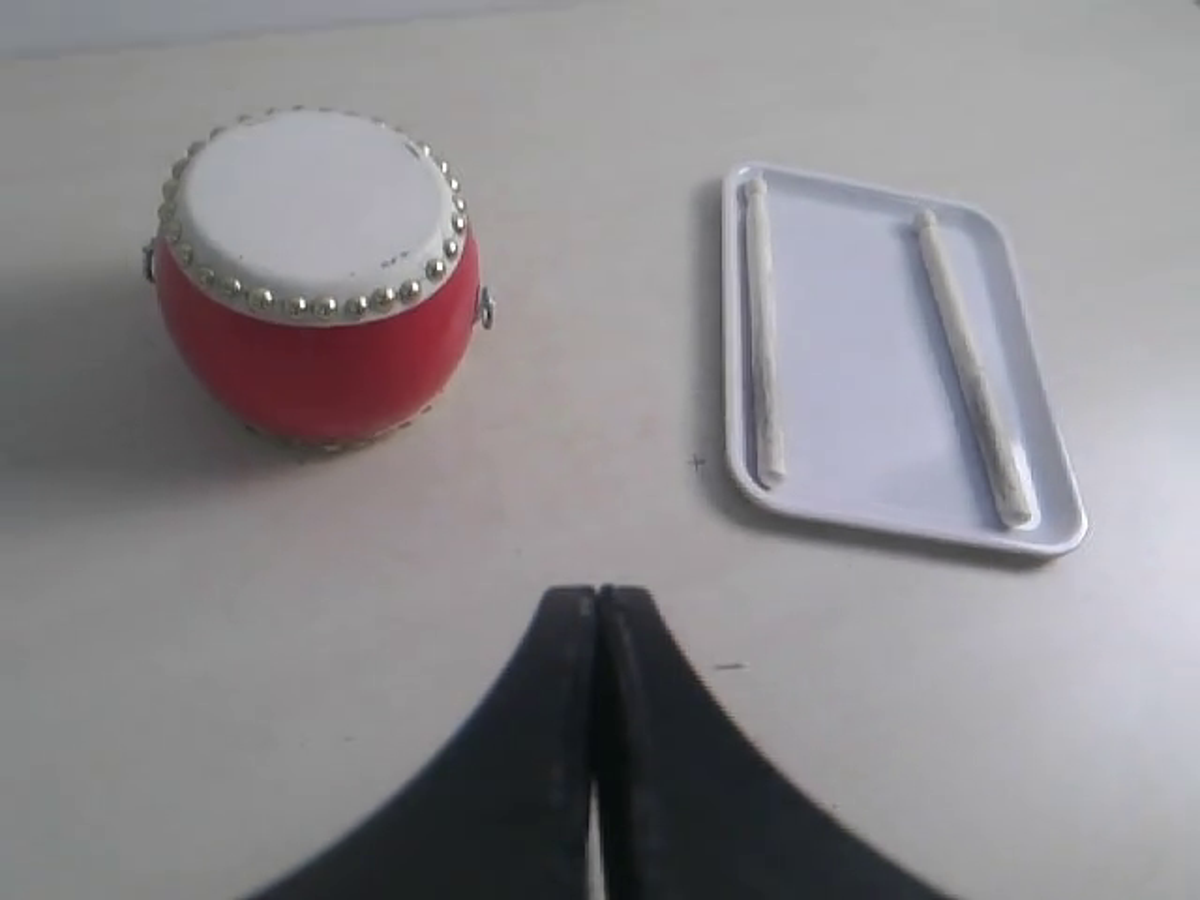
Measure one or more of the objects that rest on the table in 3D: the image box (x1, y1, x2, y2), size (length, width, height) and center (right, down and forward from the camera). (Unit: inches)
- red drum: [146, 107, 493, 446]; [4.8, 4.8, 4.3]; [-4.9, -2.5, 16.3] in

